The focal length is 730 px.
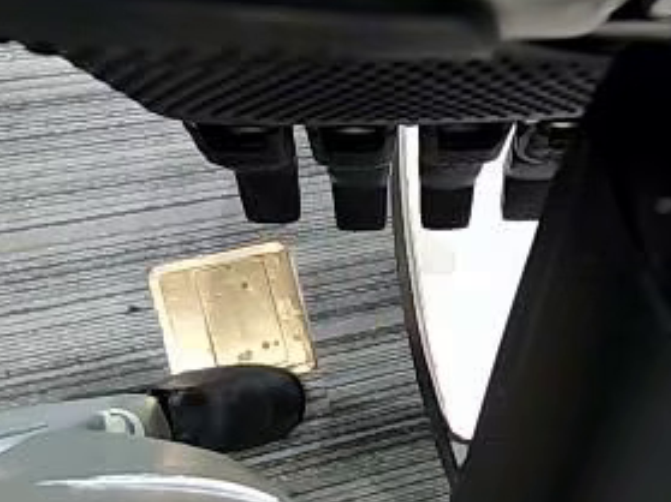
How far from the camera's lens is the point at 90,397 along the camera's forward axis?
0.550 meters

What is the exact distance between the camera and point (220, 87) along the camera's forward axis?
0.083 metres

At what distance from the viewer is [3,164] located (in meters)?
0.627

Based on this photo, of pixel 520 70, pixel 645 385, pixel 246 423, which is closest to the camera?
pixel 645 385

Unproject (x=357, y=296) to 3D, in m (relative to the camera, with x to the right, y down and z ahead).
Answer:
(0.020, 0.041, 0.627)

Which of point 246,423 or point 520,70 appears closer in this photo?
point 520,70

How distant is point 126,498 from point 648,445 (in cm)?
8.2

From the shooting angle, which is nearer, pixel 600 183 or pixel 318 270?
pixel 600 183

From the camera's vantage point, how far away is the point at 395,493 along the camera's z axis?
594 millimetres

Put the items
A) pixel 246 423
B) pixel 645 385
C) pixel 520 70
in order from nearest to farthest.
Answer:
1. pixel 645 385
2. pixel 520 70
3. pixel 246 423

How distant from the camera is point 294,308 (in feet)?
2.034

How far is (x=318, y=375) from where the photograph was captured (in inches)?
24.04

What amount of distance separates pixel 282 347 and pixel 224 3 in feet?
1.849

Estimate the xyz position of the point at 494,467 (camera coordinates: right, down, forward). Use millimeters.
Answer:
(15, 20, 65)

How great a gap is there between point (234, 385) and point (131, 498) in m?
0.444

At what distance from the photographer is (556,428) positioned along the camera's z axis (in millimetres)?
56

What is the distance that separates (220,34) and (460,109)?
3.2 cm

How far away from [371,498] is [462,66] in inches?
22.31

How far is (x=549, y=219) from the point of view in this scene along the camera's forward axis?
61mm

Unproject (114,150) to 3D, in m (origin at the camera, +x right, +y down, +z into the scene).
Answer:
(-0.180, -0.080, 0.638)

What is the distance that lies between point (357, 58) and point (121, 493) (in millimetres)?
76

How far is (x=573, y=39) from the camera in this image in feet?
0.211
